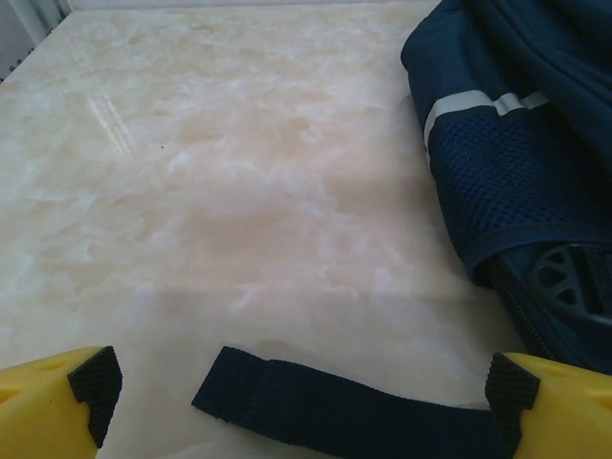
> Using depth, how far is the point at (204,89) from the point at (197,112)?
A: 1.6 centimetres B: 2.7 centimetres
B: 2.7 centimetres
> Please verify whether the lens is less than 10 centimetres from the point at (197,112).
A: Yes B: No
B: No
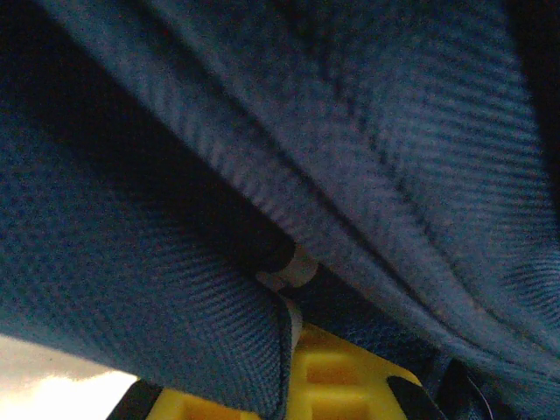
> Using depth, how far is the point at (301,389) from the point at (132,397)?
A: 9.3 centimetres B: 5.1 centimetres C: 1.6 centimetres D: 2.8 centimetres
D: 2.8 centimetres
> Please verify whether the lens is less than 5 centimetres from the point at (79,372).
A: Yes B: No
B: No
